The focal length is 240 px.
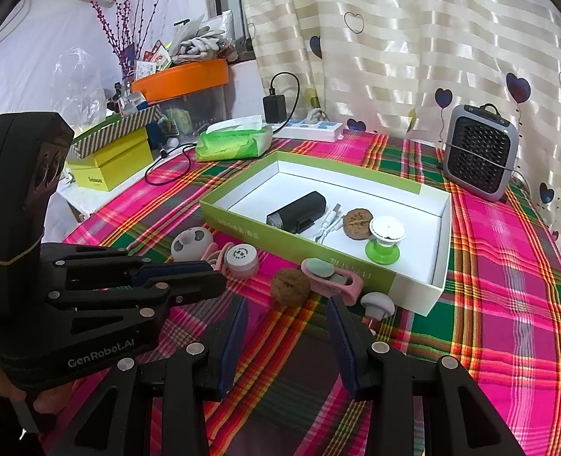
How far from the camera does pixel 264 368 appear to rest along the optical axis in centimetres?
13.9

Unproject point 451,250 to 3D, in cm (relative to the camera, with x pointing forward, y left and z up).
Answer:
(20.1, -17.7, -2.0)

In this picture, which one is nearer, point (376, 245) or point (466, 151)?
point (376, 245)

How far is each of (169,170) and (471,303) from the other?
510 mm

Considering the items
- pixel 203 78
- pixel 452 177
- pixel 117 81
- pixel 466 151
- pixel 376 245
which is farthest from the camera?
pixel 117 81

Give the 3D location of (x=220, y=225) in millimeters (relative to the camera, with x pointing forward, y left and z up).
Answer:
(247, 63, 3)

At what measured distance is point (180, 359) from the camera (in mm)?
67

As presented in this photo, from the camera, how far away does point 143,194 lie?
1.200 feet

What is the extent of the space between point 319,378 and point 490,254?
0.22m

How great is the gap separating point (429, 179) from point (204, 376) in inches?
15.07

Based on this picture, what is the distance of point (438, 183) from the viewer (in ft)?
1.01

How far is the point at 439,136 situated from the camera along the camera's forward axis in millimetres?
416

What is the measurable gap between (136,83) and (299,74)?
456mm

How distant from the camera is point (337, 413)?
0.11 metres

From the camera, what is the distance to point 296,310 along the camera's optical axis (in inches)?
6.82

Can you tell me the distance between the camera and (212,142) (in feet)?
1.41

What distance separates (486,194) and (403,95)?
0.28 meters

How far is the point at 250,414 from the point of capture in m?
0.11

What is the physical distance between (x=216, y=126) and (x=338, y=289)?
0.38 meters

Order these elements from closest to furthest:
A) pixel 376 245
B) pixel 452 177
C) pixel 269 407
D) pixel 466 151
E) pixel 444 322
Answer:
pixel 269 407 → pixel 444 322 → pixel 376 245 → pixel 466 151 → pixel 452 177

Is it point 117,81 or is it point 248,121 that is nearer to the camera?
point 248,121

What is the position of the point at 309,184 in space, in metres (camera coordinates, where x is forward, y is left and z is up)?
(0.316, -0.039, 0.059)

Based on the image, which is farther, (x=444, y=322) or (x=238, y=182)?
(x=238, y=182)
